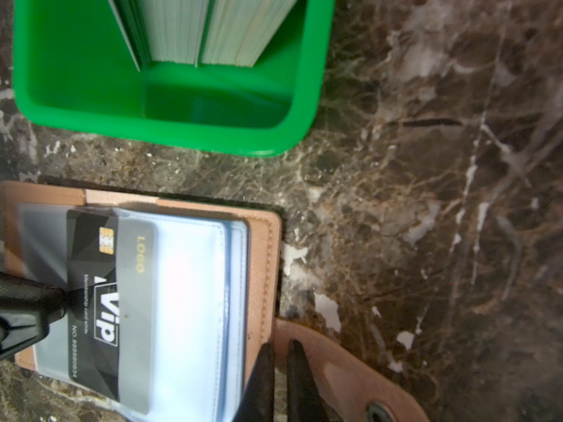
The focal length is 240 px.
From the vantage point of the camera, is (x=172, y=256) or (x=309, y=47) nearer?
(x=309, y=47)

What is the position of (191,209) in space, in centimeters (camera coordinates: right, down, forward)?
(-3.8, 0.0, 10.1)

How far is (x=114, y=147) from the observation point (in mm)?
117

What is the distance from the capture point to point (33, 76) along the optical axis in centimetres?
7.3

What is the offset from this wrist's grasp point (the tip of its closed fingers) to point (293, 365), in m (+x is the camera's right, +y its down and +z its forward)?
(0.006, -0.007, -0.017)

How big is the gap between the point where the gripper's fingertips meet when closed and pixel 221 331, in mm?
24

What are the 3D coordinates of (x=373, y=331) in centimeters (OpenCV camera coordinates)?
(3.4, 4.2, 8.7)

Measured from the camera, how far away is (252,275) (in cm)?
9.2

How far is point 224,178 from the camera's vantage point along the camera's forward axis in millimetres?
101

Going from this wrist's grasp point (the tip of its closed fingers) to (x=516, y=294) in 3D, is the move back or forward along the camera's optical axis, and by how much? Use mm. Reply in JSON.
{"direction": "back", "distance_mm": 17}

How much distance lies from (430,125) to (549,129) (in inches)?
1.23

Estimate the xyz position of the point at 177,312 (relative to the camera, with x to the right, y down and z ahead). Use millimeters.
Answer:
(-45, 41, 100)

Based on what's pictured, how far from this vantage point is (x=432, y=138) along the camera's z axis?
8.0 cm

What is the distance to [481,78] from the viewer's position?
0.076 metres

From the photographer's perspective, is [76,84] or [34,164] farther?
[34,164]

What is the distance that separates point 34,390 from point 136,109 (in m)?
0.183

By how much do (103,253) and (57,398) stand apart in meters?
0.110

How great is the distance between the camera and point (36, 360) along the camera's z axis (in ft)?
0.433

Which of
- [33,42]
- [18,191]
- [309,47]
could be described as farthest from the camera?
[18,191]

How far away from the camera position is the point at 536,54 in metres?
0.072

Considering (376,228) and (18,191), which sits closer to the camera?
(376,228)

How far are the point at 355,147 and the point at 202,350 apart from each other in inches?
3.83

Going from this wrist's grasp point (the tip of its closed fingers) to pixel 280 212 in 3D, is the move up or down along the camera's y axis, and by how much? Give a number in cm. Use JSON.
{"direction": "up", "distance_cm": 5.3}

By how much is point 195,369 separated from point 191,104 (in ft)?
0.348

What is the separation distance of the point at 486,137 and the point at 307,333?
88mm

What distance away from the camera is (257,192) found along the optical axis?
0.319 feet

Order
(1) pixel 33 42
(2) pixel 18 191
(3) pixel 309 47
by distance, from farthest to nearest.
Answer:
1. (2) pixel 18 191
2. (1) pixel 33 42
3. (3) pixel 309 47
